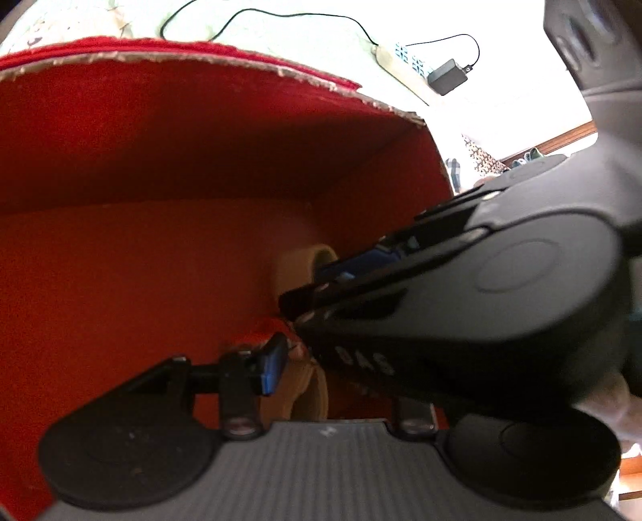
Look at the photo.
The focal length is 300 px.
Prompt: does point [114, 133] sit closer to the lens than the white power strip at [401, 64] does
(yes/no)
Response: yes

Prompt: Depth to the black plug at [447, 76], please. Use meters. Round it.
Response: 0.41 meters

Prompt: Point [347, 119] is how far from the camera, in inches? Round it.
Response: 6 inches

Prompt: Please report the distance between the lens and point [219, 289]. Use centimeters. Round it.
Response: 19 centimeters

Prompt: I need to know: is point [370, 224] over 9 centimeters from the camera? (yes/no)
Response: yes

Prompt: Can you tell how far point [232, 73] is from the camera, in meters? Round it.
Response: 0.09 meters

